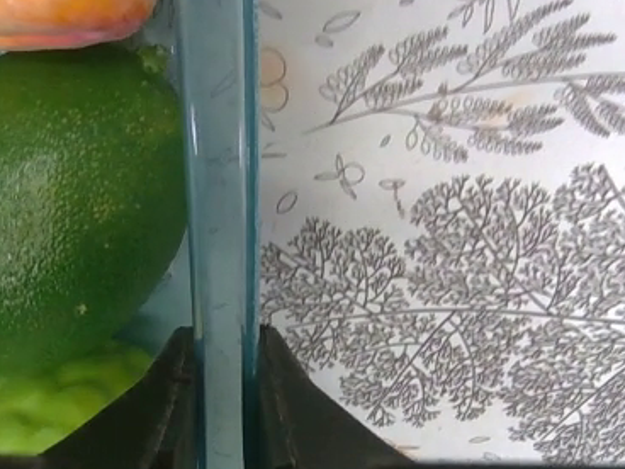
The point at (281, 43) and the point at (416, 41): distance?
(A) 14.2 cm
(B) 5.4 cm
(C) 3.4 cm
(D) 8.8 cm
(C) 3.4 cm
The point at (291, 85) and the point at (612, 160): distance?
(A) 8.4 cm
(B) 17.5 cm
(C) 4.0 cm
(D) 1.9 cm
(A) 8.4 cm
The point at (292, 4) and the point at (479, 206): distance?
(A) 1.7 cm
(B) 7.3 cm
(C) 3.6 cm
(B) 7.3 cm
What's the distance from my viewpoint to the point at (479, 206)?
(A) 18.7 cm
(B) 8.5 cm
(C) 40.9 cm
(A) 18.7 cm
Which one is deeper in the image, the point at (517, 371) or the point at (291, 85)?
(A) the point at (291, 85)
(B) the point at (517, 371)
(B) the point at (517, 371)
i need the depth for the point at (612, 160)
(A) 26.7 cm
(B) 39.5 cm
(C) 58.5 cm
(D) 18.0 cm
(D) 18.0 cm
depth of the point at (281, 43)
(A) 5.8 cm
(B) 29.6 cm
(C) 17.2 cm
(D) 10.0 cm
(C) 17.2 cm
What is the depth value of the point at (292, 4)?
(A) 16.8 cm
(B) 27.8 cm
(A) 16.8 cm
